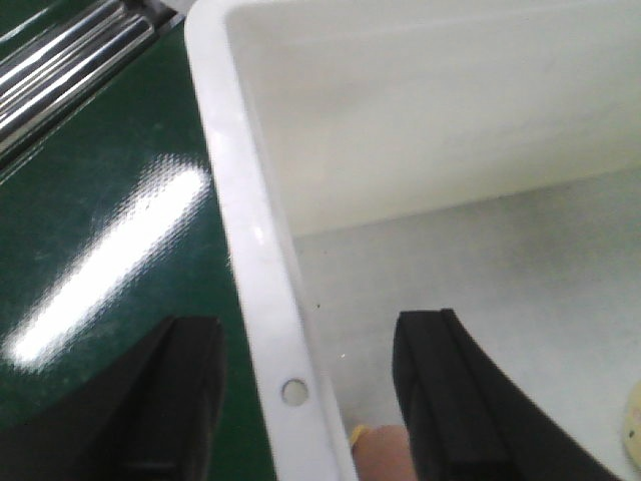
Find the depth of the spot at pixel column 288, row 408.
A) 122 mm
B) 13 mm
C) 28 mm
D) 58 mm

A

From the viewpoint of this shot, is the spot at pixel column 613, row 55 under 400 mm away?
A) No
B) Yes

B

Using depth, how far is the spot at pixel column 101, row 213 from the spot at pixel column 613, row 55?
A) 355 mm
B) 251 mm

A

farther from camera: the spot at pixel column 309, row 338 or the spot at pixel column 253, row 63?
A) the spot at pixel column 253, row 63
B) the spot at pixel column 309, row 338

A

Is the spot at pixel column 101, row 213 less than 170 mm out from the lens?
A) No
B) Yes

A

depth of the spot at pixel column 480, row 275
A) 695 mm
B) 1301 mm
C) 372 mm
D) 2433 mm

C

